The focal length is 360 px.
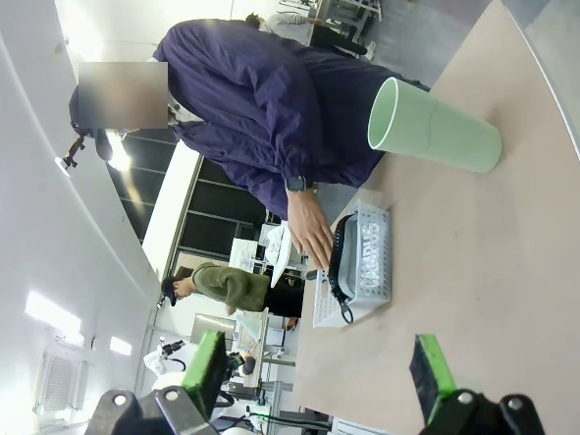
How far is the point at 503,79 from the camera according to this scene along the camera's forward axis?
38.4 centimetres

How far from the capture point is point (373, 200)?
2.594 feet

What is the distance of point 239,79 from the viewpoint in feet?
2.271

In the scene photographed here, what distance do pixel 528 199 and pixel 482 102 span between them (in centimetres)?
17.8

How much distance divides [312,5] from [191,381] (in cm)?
370.7

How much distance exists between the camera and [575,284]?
0.805 feet

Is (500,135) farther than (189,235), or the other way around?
(189,235)

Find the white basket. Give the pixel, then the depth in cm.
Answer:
(374, 265), 62.6 cm

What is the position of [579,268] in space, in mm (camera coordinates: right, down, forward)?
(261, 42, 244)

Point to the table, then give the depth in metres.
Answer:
(513, 281), 0.328 metres

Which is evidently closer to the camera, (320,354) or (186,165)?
(320,354)

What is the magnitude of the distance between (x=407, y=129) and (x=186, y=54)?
560mm

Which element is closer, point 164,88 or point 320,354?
point 164,88

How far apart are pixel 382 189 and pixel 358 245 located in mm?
182

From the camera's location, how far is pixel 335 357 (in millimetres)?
817

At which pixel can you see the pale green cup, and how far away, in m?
(440, 135), 0.363 m

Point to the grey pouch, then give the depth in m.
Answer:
(344, 251), 0.675 m

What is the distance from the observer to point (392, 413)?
0.490m

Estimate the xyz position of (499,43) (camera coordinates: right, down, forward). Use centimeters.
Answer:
(28.4, -24.1, 39.0)

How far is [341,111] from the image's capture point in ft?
2.459

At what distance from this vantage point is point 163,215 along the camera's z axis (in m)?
4.958
